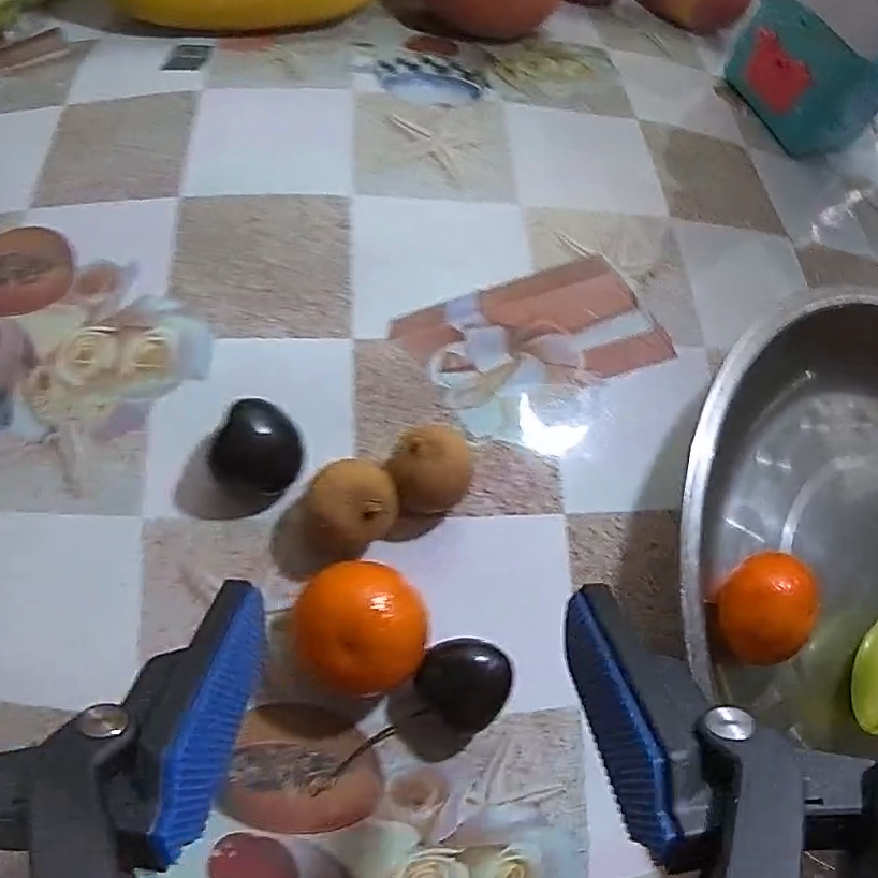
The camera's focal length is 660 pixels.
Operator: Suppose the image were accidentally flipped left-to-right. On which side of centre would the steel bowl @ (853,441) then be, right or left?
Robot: Left
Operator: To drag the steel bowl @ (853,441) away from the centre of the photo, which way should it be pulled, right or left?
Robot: Right
